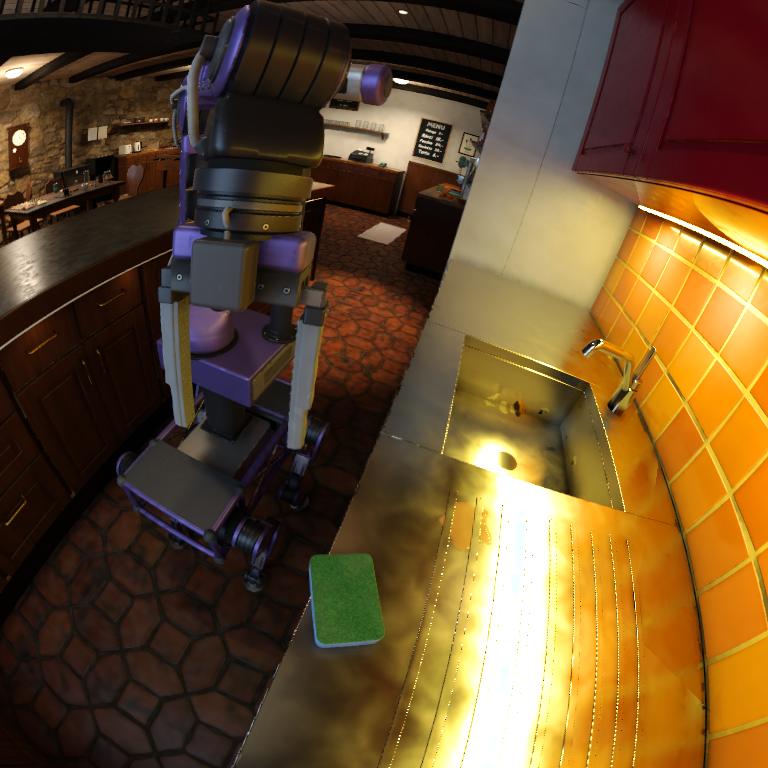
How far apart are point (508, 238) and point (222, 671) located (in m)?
1.867

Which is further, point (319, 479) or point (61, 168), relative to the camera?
point (61, 168)

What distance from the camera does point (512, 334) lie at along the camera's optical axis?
895 mm

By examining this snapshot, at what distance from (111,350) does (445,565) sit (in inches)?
51.58

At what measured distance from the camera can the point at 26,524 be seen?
0.713m

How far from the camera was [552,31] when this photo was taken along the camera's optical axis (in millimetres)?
685

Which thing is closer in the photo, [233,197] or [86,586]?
[233,197]

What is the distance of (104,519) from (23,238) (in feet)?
4.317

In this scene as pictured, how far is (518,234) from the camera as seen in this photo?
118.6 cm

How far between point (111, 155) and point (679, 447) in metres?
7.520

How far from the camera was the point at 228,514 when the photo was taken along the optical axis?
2.507 ft

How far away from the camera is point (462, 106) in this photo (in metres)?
4.741

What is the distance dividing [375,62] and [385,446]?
511.4 centimetres

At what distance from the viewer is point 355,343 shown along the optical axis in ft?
8.163

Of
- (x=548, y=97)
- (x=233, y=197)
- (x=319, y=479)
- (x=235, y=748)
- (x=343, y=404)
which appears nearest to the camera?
(x=233, y=197)

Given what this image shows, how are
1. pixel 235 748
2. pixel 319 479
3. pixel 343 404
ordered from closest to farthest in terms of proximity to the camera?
pixel 235 748 < pixel 319 479 < pixel 343 404

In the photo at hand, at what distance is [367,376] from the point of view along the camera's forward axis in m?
2.228

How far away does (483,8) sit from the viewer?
112.8 cm

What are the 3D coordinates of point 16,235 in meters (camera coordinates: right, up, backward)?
(-4.007, 1.619, -2.097)

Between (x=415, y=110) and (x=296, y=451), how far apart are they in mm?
6449

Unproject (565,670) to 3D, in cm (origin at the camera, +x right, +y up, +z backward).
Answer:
(21.1, -33.3, -27.8)

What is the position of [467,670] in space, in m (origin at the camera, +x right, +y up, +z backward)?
(0.087, -0.299, -0.277)

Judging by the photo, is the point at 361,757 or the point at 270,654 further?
the point at 270,654
